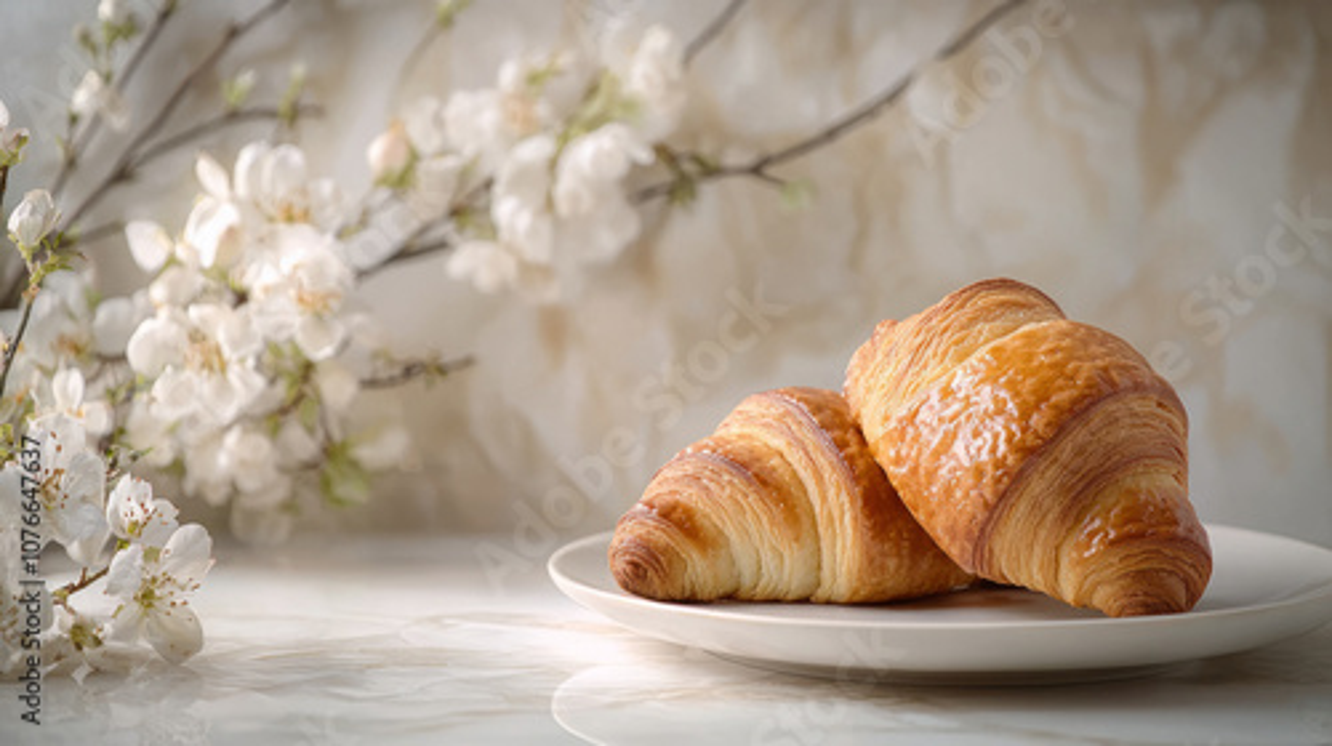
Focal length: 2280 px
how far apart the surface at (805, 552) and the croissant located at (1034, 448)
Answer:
roughly 3.4 inches
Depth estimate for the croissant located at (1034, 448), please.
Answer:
roughly 25.5 inches
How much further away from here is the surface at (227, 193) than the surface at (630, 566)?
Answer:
roughly 6.1 inches
